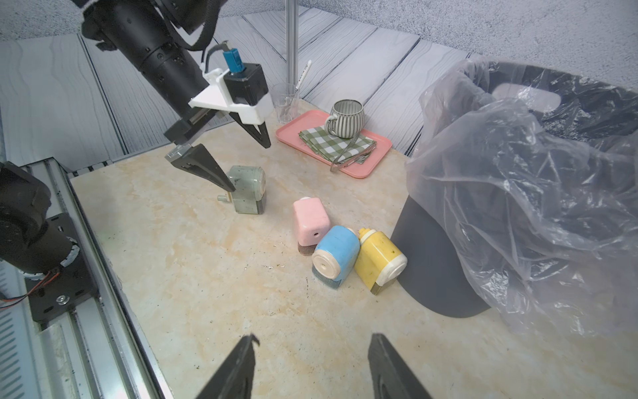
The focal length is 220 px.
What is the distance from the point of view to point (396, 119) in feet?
2.184

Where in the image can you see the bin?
[431, 258]

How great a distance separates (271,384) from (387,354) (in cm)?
29.4

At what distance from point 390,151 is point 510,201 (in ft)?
1.687

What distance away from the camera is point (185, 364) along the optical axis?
12.28 inches

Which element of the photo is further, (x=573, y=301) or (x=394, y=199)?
(x=394, y=199)

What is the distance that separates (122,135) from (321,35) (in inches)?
29.20

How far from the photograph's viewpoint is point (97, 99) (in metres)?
0.622

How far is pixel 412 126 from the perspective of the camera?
0.647m

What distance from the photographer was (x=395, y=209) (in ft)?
1.701

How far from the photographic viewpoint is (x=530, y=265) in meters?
0.180

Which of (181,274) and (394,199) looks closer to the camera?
(181,274)

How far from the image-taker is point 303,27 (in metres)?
0.895

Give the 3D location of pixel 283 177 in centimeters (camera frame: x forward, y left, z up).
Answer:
(57.8, 8.1, 8.3)

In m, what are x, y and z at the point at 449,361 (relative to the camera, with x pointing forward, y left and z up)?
(0.325, -0.196, -0.203)

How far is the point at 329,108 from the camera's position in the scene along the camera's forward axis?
2.400 ft

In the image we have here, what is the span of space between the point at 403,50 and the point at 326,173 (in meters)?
0.485
